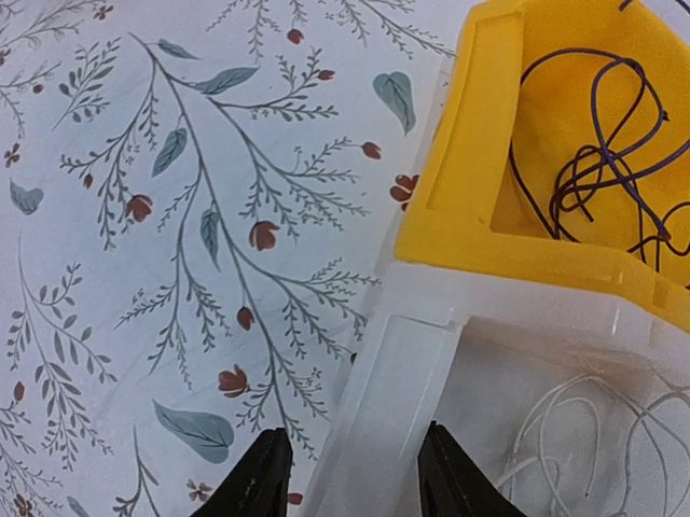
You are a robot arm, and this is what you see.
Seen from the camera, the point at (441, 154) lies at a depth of eleven centimetres.
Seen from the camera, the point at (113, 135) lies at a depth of thirteen centimetres.
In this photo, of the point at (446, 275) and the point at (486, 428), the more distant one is the point at (486, 428).
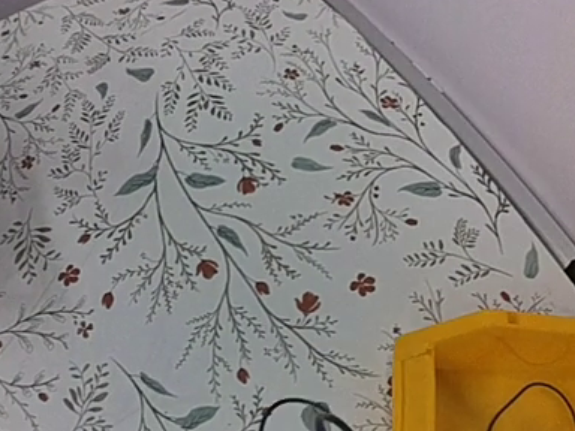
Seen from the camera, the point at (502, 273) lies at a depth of thirty-four centimetres.
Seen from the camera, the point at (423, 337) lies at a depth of twenty-seven centimetres.
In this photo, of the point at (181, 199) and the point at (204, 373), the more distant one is the point at (181, 199).
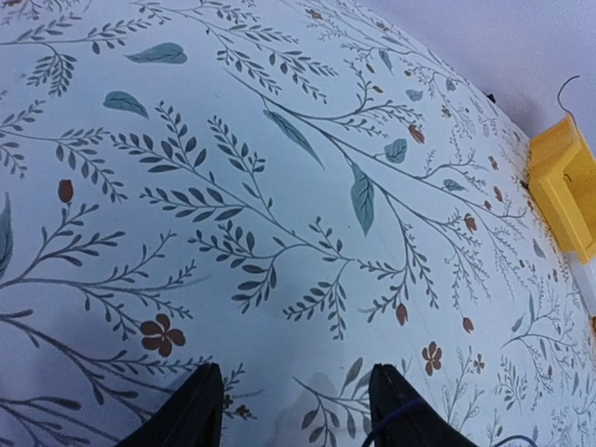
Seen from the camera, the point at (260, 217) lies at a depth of thirteen centimetres.
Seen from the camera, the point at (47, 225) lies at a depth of nine centimetres.
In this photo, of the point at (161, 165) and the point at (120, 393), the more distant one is the point at (161, 165).
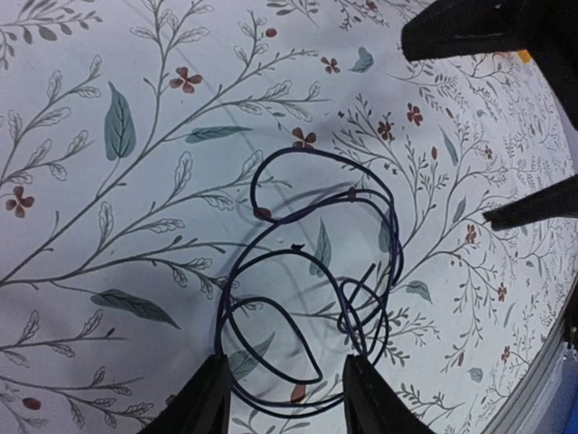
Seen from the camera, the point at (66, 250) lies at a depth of nine centimetres.
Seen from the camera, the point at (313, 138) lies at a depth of fifteen centimetres.
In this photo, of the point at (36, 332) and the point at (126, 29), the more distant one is the point at (126, 29).
